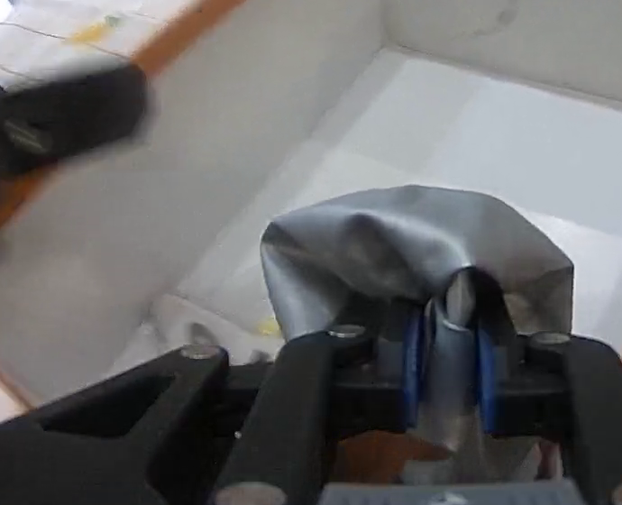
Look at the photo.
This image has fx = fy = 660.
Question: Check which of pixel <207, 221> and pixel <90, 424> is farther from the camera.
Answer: pixel <207, 221>

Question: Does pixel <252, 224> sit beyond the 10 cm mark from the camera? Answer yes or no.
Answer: yes

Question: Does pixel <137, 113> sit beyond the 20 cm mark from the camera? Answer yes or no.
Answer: no

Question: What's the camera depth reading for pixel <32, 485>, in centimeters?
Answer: 6

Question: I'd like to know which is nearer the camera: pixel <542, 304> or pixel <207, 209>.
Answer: pixel <542, 304>

